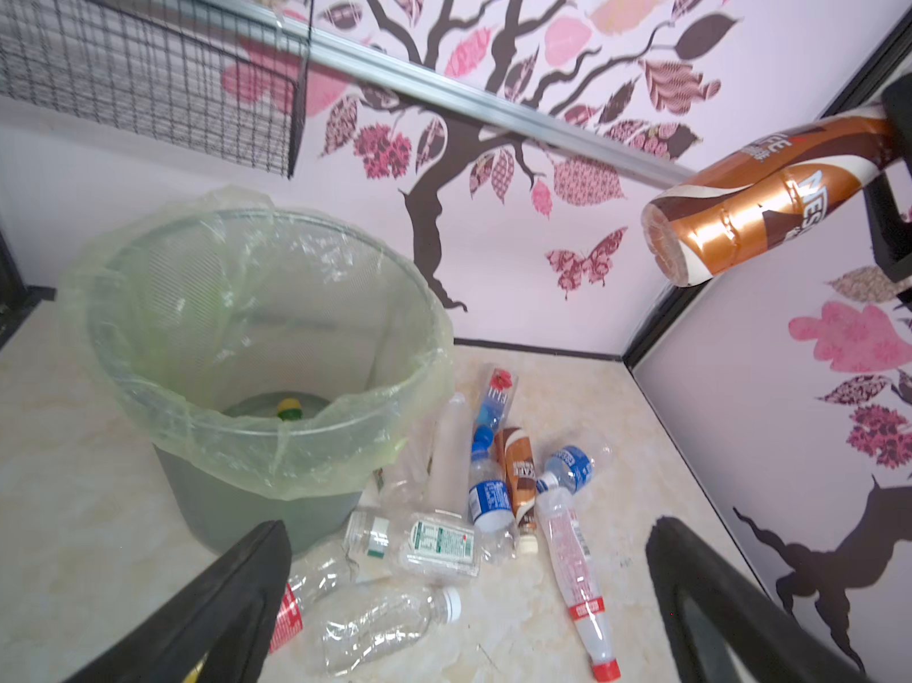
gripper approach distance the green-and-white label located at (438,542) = 23.6 cm.
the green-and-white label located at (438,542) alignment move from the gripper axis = Left 2.8 cm / down 33.0 cm.
